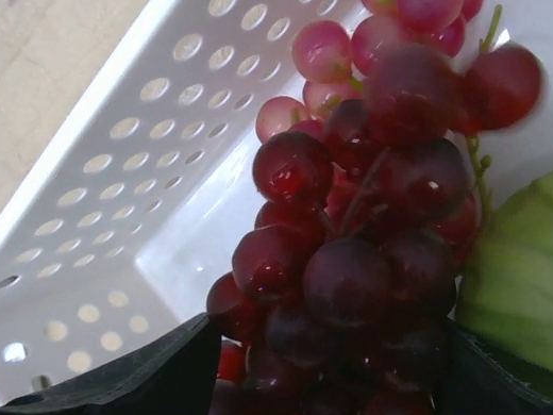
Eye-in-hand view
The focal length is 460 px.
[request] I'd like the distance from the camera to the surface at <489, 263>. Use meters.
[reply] 0.114 m.
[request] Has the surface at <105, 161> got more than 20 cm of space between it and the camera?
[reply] No.
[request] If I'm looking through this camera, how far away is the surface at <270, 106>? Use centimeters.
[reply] 15.0 cm.
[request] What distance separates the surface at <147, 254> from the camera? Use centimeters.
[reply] 22.4 cm.
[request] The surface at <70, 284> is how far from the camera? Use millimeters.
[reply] 195 mm.
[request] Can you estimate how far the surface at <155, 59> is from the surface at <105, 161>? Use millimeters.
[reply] 39 mm.
